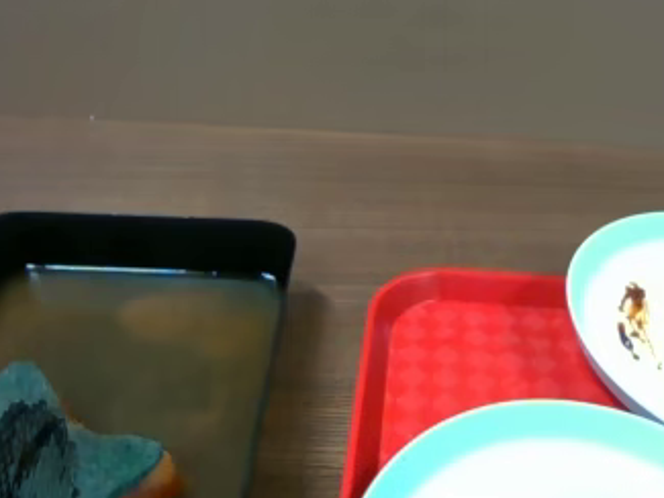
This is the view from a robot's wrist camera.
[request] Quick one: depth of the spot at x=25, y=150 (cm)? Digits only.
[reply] 57.4
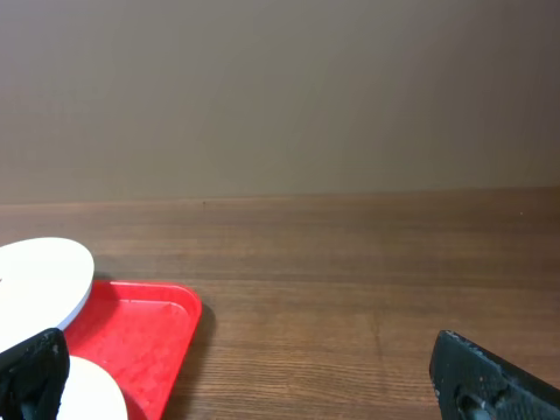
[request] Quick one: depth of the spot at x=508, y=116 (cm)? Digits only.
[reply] 54.6
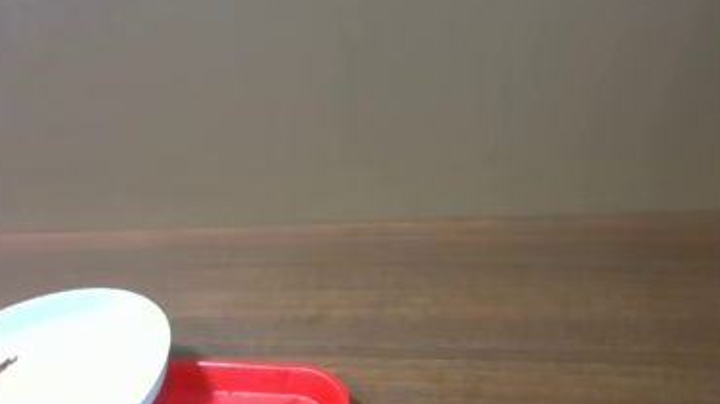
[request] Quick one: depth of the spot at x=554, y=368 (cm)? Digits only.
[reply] 38.6
